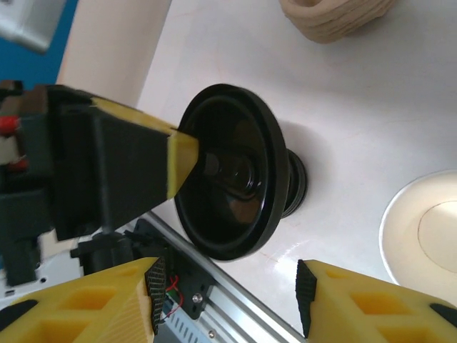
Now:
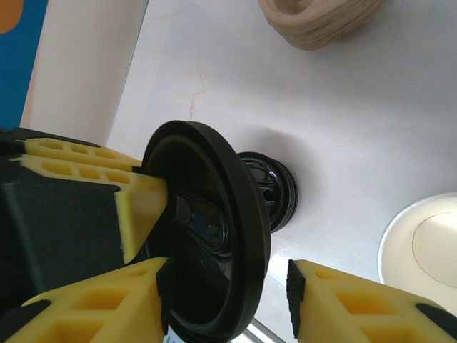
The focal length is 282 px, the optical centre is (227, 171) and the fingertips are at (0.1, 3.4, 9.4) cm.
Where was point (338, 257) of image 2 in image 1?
[344, 243]
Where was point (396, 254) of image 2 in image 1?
[399, 238]
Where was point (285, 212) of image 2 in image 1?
[295, 198]
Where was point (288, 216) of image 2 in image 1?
[296, 203]
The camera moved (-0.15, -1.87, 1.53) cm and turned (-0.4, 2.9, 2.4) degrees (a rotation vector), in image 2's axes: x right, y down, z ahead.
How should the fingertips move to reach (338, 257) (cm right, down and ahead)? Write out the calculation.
Match in image 1: (344, 243)
Lens distortion: small
Corrected for the turn = (344, 243) rotated by (0.4, -2.9, -2.4) degrees = (330, 235)
Disparity in y = 235 - 257 = -22 px
Pixels from centre = 235 - 171 = 64 px
Depth = (focal length * move down - pixels from centre * move ahead) / disparity = (282 * (-1.87) - 64 * 1.53) / (-22) = (-527.34 - 97.92) / (-22) = -625.26 / (-22) = 28.4 cm
Right of the camera = (x - centre x) * depth / focal length = (338 - 227) * 28.4 / 282 = 11.2 cm
Down from the camera = (y - centre y) * depth / focal length = (257 - 171) * 28.4 / 282 = 8.7 cm
Offset = (right, down, depth) - fingertips = (11.2, 8.7, 28.4) - (0.1, 3.4, 9.4) = (11.1, 5.3, 19.0) cm
Between the fingers? no
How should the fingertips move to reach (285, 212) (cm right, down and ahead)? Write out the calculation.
Match in image 1: (295, 198)
Lens distortion: small
Corrected for the turn = (295, 198) rotated by (0.4, -2.9, -2.4) degrees = (281, 193)
Disparity in y = 193 - 212 = -19 px
Pixels from centre = 193 - 171 = 22 px
Depth = (focal length * move down - pixels from centre * move ahead) / disparity = (282 * (-1.87) - 22 * 1.53) / (-19) = (-527.34 - 33.66) / (-19) = -561 / (-19) = 29.5 cm
Right of the camera = (x - centre x) * depth / focal length = (285 - 227) * 29.5 / 282 = 6.1 cm
Down from the camera = (y - centre y) * depth / focal length = (212 - 171) * 29.5 / 282 = 4.3 cm
Offset = (right, down, depth) - fingertips = (6.1, 4.3, 29.5) - (0.1, 3.4, 9.4) = (6.0, 0.9, 20.1) cm
Between the fingers? no
